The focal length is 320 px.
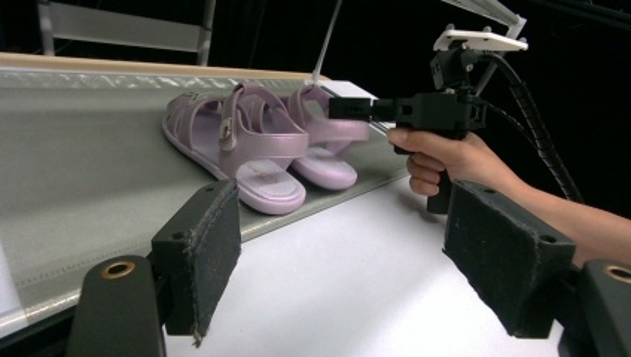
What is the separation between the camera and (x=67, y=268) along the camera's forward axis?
0.555 ft

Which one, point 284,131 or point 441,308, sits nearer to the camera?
point 441,308

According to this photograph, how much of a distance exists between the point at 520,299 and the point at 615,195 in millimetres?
1235

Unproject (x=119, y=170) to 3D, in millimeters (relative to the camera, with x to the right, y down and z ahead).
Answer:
(-147, -6, 242)

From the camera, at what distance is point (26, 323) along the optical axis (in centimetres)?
14.1

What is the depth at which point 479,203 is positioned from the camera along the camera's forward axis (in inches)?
3.44

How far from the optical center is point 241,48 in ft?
6.210

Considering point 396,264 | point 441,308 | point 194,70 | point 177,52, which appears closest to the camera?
point 441,308

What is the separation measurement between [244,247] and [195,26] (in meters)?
1.874

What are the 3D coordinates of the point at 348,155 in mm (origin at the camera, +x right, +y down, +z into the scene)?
(40, -28, 387)

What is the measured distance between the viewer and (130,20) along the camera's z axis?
1548 mm

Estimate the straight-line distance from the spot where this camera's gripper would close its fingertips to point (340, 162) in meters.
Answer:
0.195

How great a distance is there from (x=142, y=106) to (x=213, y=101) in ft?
0.304

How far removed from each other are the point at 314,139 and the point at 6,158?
0.719 ft

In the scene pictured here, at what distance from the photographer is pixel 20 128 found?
0.244 m

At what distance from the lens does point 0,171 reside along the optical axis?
0.207 metres

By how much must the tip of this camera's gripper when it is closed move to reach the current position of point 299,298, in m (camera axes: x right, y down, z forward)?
(-0.020, 0.068, 0.091)

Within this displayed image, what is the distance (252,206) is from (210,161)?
57mm

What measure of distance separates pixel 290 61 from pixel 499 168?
1.611 meters

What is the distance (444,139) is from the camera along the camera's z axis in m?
0.282

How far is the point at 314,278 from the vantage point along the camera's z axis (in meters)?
0.221

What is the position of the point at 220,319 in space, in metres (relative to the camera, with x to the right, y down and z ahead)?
(-0.052, 0.077, 0.177)

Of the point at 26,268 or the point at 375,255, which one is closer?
the point at 26,268

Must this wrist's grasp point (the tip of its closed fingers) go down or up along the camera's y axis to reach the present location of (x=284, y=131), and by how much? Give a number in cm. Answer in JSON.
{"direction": "up", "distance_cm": 4.7}

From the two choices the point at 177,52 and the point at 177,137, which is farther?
the point at 177,52

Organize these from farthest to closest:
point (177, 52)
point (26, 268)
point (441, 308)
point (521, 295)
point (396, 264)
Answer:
point (177, 52)
point (396, 264)
point (441, 308)
point (26, 268)
point (521, 295)

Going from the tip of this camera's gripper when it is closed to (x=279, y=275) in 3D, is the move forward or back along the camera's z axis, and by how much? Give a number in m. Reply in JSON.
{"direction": "forward", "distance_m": 0.100}
